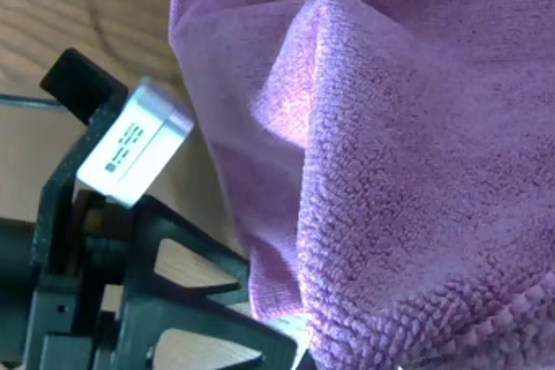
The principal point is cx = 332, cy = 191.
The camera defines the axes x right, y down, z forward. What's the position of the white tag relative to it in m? [-0.072, -0.016, 0.193]
